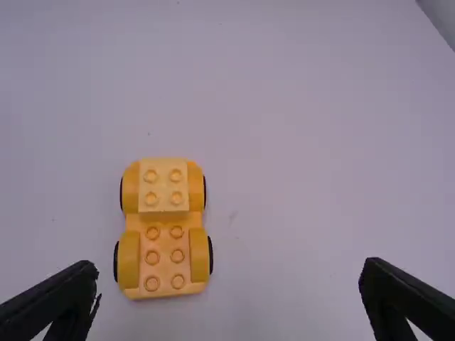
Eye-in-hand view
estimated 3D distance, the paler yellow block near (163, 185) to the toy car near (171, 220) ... 2.5 centimetres.
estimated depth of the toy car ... 18.9 centimetres.
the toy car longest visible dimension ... 9.0 centimetres.
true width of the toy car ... 5.2 centimetres.
